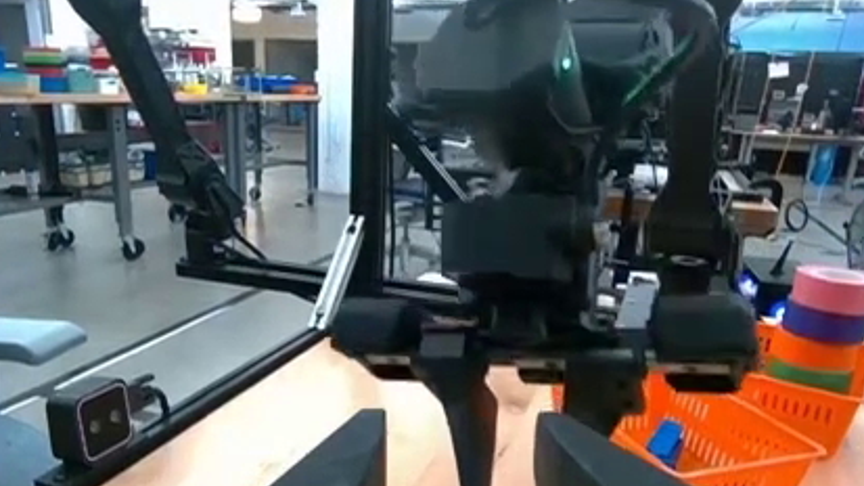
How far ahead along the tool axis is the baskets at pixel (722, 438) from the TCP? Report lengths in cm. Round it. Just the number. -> 33
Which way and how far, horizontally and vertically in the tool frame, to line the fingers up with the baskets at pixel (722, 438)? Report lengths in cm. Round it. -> 21 to the right, 19 down
